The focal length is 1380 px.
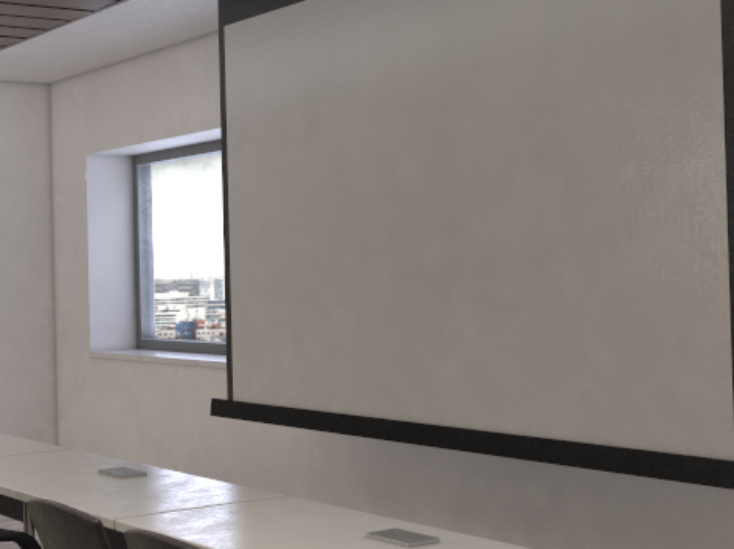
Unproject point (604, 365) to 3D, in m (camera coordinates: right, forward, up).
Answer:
(0.85, 4.97, -0.32)

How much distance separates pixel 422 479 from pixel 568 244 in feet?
6.92

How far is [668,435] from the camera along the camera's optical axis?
4740mm

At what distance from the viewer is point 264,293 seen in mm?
6765

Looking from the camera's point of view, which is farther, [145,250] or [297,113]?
[145,250]

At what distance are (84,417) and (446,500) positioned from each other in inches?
160

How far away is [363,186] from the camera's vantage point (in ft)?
20.0

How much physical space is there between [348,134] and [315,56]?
45 centimetres

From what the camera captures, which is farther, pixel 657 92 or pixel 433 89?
pixel 433 89

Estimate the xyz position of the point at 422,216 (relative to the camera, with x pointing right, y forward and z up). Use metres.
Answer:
(0.23, 5.77, 0.24)

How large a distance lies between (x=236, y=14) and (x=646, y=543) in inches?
128

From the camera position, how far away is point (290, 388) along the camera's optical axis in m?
6.60

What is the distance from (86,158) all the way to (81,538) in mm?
7048

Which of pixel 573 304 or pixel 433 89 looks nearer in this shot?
pixel 573 304

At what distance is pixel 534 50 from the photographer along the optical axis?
5210mm

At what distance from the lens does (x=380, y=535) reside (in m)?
3.41

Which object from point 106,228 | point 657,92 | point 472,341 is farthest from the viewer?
point 106,228

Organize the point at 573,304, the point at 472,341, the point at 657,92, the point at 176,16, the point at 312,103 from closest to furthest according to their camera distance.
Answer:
the point at 657,92, the point at 573,304, the point at 472,341, the point at 312,103, the point at 176,16

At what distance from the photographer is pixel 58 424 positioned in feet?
33.8

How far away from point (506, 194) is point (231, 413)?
7.55ft

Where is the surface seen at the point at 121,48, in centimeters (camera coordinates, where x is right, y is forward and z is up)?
(-159, 883, 146)

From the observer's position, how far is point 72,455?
16.9 feet

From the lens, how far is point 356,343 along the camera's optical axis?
6164 mm
